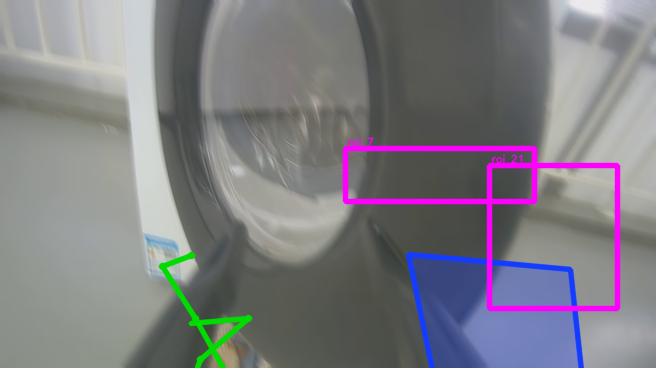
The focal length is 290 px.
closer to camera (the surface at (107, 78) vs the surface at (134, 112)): surface at (134, 112)
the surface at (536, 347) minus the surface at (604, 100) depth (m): -0.63
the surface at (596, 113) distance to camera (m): 1.38
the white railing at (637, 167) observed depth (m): 1.44
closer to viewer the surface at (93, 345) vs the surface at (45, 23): surface at (93, 345)
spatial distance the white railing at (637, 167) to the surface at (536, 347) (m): 1.34
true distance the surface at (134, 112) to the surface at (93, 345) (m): 0.43
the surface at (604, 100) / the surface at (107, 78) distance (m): 2.38
